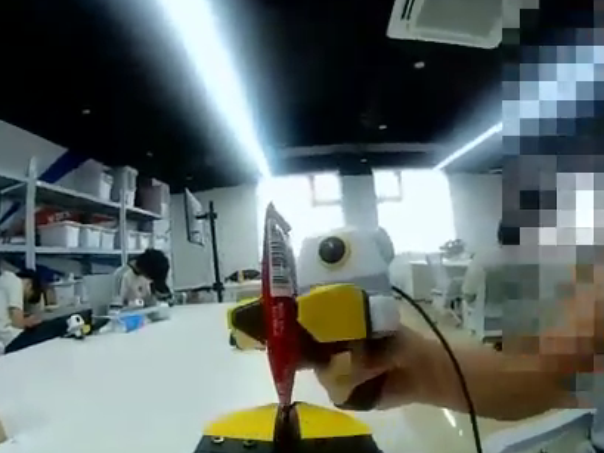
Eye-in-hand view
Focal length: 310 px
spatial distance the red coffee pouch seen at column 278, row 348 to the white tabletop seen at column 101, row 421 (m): 0.5
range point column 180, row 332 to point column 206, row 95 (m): 2.5
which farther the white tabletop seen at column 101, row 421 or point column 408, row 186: point column 408, row 186
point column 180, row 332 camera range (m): 1.1
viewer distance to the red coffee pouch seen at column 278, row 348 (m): 0.1
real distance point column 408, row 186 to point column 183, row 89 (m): 4.0
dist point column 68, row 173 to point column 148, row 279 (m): 2.1
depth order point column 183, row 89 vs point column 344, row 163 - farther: point column 344, row 163
